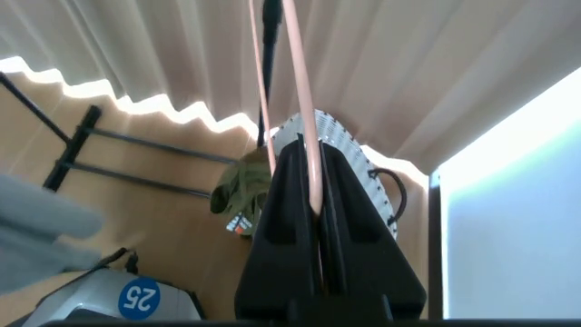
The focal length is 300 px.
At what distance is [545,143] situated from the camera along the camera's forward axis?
2.657ft

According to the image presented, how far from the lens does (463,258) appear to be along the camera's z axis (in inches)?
39.81

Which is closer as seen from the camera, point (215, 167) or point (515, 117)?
point (515, 117)

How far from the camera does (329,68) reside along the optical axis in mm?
924

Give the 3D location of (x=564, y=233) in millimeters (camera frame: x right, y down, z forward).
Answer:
(674, 173, 710)

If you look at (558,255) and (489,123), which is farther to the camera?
(489,123)

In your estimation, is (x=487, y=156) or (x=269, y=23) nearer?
(x=269, y=23)

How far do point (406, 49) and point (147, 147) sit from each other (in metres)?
1.01

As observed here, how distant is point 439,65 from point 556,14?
258mm

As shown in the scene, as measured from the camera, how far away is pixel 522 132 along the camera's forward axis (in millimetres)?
885

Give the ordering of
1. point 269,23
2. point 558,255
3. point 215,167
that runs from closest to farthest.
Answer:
point 269,23 → point 558,255 → point 215,167

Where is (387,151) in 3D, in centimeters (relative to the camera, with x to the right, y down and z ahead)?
(42.8, -5.5, 128.9)

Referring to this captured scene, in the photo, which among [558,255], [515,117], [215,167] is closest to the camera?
[558,255]

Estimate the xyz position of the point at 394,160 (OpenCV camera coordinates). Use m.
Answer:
(0.472, -0.015, 1.324)

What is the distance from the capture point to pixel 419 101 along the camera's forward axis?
38.93 inches

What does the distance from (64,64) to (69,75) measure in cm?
6.3

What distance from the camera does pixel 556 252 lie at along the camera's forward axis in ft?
2.35

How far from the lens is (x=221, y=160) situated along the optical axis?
1180 millimetres

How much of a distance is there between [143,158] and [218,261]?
0.51 meters

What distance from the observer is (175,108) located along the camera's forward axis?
1.23 metres

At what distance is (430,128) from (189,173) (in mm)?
948

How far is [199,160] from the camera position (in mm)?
1175

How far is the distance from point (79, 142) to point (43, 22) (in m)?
0.43
